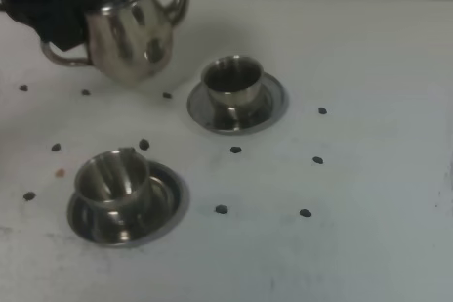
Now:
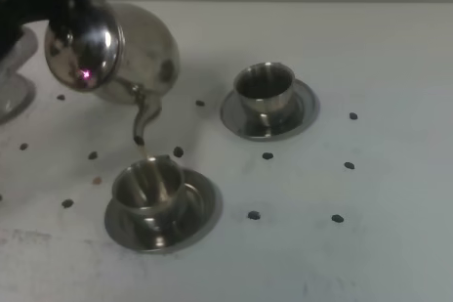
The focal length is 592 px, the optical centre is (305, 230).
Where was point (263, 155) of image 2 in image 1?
[231, 149]
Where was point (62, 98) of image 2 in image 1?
[25, 88]
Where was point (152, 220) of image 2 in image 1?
[116, 214]
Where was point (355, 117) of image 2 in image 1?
[324, 112]
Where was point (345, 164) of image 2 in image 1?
[313, 159]
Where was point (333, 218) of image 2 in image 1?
[301, 212]
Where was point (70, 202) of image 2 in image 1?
[32, 195]
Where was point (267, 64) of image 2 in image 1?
[236, 57]
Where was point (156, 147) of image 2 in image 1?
[121, 139]
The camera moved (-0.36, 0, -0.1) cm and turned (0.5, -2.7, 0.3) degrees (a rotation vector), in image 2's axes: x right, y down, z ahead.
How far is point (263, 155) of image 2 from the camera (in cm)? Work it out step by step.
In image 1: (231, 149)
Lens distortion: small
Corrected for the turn = (231, 149) rotated by (-0.5, 2.7, -0.3) degrees = (259, 155)
Shift in x = 259 - 263 = -4 px, too small to triangulate
Depth by eye ≈ 54.1 cm
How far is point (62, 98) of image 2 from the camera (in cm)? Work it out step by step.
In image 1: (25, 88)
Lens distortion: small
Corrected for the turn = (25, 88) rotated by (-0.5, 2.7, -0.3) degrees = (58, 98)
Shift in x = 58 - 62 = -4 px, too small to triangulate
Depth by eye ≈ 62.4 cm
